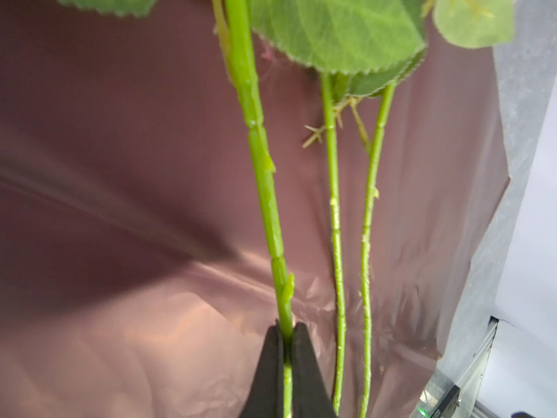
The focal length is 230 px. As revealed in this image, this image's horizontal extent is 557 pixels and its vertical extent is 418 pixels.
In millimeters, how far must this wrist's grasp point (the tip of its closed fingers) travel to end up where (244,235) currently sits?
47

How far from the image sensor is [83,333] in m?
0.090

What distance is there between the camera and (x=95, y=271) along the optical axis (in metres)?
0.087

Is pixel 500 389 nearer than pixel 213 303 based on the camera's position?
No

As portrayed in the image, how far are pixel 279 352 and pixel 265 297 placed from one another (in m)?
0.059

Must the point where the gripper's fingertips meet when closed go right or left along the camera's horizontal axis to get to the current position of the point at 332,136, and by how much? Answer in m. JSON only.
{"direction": "right", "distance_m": 0.030}

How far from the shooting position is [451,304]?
12.92 inches

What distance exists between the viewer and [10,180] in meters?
0.069

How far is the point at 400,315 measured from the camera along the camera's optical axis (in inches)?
9.62

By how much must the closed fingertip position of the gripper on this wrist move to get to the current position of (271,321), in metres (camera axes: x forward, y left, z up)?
(0.048, 0.004, -0.014)

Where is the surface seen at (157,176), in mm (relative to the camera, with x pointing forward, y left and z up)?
(90, 46, 12)

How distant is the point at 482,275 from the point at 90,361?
514 millimetres

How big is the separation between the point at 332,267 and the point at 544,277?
583mm

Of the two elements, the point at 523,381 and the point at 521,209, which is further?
the point at 523,381

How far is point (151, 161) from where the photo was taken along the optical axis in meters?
0.088

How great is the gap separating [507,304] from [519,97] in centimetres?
46.8

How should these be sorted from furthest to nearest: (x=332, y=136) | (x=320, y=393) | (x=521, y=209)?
(x=521, y=209) > (x=332, y=136) > (x=320, y=393)

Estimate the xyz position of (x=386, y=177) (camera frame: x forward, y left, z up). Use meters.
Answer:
(0.172, -0.080, 0.022)

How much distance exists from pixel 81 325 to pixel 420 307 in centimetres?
30.5

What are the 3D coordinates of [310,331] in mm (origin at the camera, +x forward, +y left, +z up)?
(165, -22, -80)

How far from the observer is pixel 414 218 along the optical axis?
211 millimetres

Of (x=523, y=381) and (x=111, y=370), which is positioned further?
(x=523, y=381)

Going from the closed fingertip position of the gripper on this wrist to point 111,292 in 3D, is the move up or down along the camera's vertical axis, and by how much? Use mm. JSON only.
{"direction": "up", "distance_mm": 20}

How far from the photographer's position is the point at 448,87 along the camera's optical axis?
0.190 m

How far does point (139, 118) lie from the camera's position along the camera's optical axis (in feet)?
0.272

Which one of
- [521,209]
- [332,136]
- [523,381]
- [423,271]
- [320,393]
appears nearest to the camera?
[320,393]

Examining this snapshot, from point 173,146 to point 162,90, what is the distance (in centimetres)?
1.9
